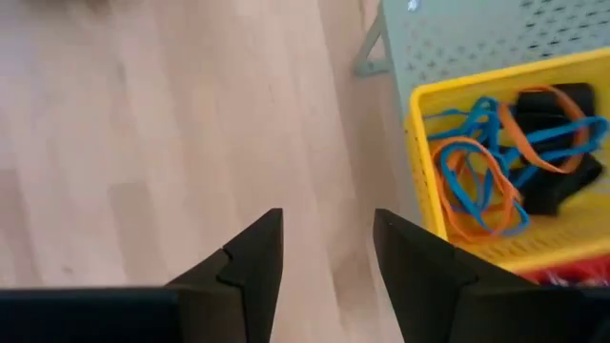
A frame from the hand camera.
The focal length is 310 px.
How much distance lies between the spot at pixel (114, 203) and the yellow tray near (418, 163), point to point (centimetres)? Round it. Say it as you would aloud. thirty-three centimetres
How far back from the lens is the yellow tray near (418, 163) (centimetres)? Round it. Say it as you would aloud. twenty centimetres
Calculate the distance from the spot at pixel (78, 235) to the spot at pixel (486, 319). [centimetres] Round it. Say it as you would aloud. forty-one centimetres
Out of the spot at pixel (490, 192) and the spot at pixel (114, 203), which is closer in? the spot at pixel (490, 192)
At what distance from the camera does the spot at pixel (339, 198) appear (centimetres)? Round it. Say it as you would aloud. thirty-six centimetres
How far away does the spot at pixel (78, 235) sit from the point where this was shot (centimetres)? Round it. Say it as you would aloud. thirty-five centimetres
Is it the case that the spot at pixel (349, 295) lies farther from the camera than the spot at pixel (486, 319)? yep
